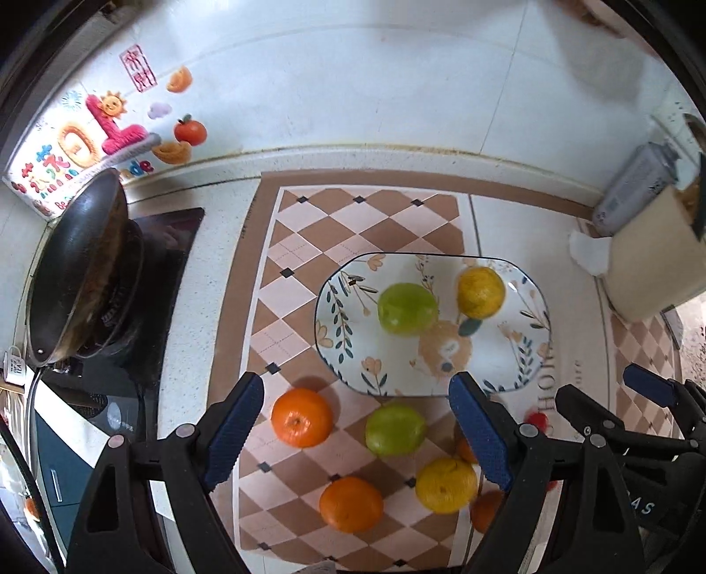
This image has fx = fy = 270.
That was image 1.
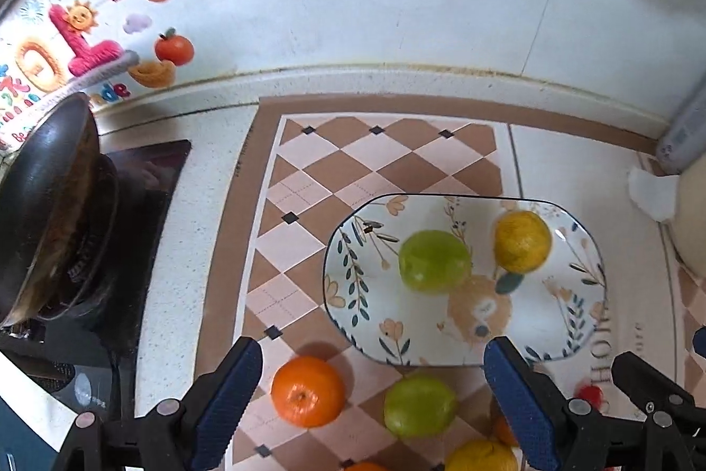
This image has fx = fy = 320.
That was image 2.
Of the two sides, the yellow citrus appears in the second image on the right.
